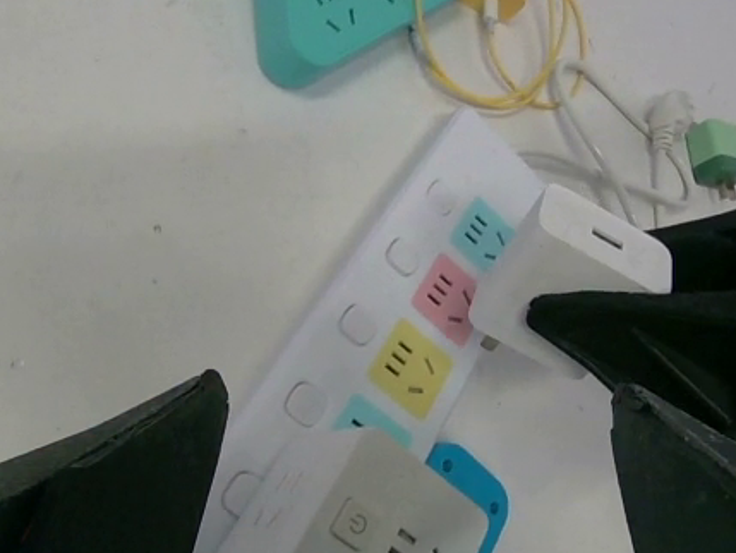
Question: Sideways direction to move the gripper away from the white cube adapter at pixel (352, 534)?
Answer: right

Question: Name the horizontal side of the white power strip at pixel (383, 354), as seen in the picture, where the gripper is.
Answer: right

Question: When the white power strip at pixel (383, 354) is the comparison point, does the white cube adapter at pixel (352, 534) sit farther from the camera or closer to it?
Answer: closer

Question: With respect to the picture, does the white cube adapter at pixel (352, 534) head down or up to reach the white power strip at pixel (383, 354)?
Answer: up

